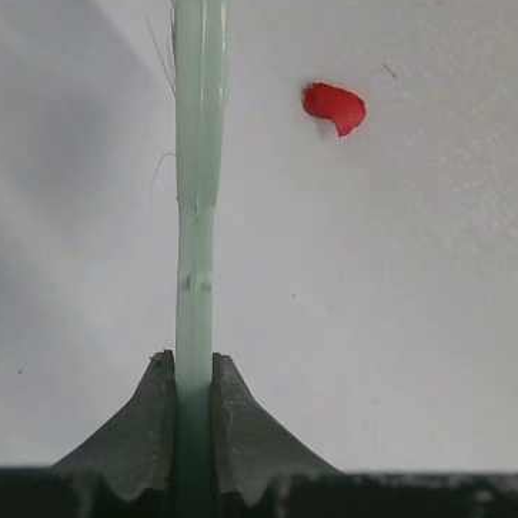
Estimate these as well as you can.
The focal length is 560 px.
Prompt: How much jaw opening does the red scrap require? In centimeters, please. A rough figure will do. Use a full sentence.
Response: Edge to edge, the red scrap spans 2 cm.

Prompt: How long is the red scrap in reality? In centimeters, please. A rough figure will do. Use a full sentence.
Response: The object referred to as the red scrap is roughly 3 cm long.

